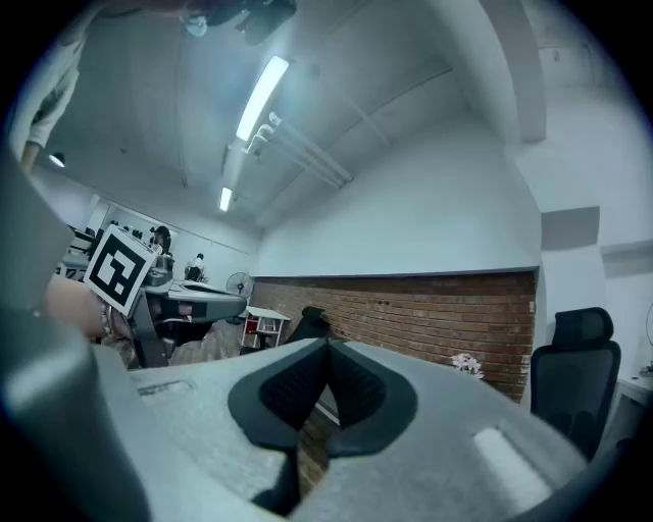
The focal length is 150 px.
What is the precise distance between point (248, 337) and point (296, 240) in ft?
7.028

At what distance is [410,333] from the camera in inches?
39.74

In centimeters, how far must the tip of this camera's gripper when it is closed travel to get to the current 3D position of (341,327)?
157.8

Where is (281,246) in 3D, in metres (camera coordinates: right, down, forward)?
(-1.035, -0.327, 3.349)

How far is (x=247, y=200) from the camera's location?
3522mm

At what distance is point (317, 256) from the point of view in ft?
6.799

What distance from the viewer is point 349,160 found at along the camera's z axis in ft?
6.796

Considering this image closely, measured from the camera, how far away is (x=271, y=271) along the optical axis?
129.78 inches

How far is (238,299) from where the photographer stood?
0.608 ft

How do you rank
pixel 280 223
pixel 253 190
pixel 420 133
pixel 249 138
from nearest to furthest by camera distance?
pixel 420 133 → pixel 249 138 → pixel 253 190 → pixel 280 223

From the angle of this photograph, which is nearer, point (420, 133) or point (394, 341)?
point (394, 341)

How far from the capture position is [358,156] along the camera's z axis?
196.9 cm

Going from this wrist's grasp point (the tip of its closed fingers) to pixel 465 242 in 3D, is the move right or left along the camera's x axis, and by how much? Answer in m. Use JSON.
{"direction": "right", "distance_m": 0.906}

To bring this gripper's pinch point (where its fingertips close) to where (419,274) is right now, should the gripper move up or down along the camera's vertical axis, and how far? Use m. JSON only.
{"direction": "down", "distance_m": 0.049}

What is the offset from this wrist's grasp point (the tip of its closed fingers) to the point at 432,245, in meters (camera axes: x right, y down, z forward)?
(0.758, -0.165, 0.868)

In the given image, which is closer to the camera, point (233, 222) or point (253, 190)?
point (253, 190)

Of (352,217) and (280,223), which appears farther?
(280,223)

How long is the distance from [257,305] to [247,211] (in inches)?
106.39

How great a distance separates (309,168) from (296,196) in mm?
1290

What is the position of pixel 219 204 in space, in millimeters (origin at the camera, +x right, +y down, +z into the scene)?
(-2934, -1544, 3562)

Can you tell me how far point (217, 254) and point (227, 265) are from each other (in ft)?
1.427

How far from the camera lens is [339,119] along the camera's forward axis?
4.869ft

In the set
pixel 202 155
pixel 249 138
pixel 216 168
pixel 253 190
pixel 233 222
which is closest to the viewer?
pixel 249 138

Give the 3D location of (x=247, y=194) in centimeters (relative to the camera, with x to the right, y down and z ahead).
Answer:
(-191.5, -160.0, 327.6)

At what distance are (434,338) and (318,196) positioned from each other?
2672 millimetres

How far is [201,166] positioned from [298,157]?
2410mm

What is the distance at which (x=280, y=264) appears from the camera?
305.8 centimetres
